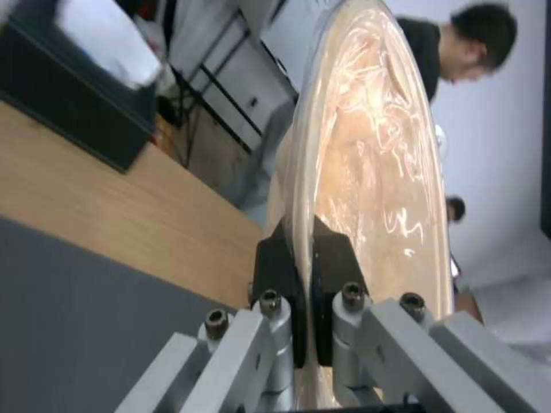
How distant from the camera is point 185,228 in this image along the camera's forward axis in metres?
0.545

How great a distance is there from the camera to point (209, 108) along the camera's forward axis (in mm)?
2854

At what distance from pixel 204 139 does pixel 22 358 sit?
2.364 metres

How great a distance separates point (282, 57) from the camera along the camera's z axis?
97.28 inches

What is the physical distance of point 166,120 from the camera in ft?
6.975

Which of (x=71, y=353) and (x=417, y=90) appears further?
(x=71, y=353)

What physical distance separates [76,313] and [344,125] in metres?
0.337

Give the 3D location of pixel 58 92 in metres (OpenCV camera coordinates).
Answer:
(-0.292, -0.122, 0.371)

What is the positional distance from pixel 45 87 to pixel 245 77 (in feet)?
8.096

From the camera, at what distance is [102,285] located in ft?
1.188

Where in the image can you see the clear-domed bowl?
(378,148)

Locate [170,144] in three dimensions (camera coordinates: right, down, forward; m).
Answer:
(-0.768, -0.375, 2.033)

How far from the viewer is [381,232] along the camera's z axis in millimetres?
190

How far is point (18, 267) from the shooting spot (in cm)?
30.0

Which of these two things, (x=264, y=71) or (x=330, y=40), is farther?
(x=264, y=71)

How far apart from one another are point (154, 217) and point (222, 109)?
2522 mm

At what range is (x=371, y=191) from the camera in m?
0.190

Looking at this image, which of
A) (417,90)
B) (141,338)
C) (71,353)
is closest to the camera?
(417,90)
